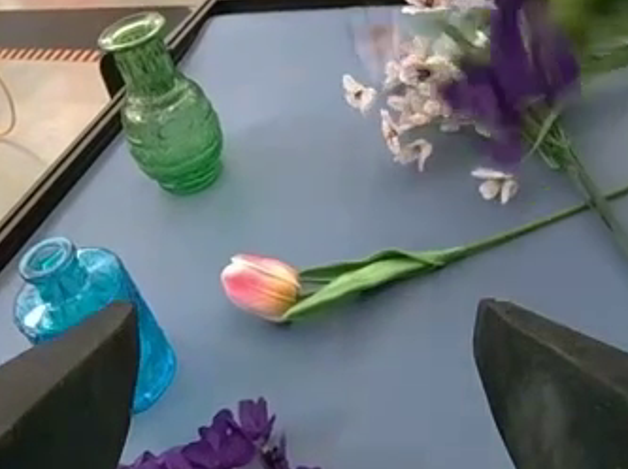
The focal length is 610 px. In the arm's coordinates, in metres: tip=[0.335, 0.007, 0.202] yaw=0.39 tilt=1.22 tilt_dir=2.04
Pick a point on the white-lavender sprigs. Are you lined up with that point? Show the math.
White-lavender sprigs: pixel (419, 97)
Where the gripper would land if it went straight down: below the image
Error right in the image ~ 0.077 m
Error up in the image ~ 0.316 m
Image right, in the arm's axes = (cos(yaw), sin(yaw)) = (cos(0.39), sin(0.39)) = (0.925, 0.380)
Image up, in the arm's axes = (-sin(yaw), cos(yaw)) = (-0.380, 0.925)
Move = error right * image right + error up * image up = 0.077 * (0.925, 0.380) + 0.316 * (-0.380, 0.925) = (-0.049, 0.322) m
Goal = tip + move = (0.335, 0.007) + (-0.049, 0.322) = (0.286, 0.329) m
Distance to move = sqrt((-0.049)**2 + 0.322**2) = 0.326 m
Lined up (within 0.02 m)? 0.326 >= 0.02, so no
